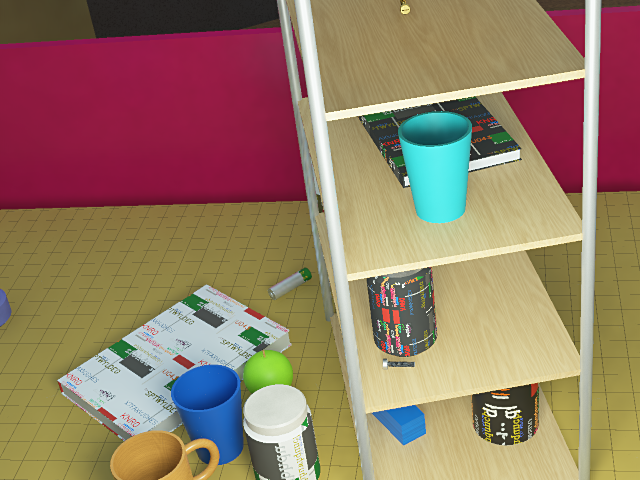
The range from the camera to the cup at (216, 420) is 116.9 cm.
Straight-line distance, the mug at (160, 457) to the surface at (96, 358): 24.0 cm.
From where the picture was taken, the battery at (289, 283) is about 146.8 cm away.
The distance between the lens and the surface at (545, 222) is 96.5 cm.
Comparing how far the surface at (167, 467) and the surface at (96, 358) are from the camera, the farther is the surface at (96, 358).
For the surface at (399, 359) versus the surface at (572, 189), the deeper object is the surface at (572, 189).
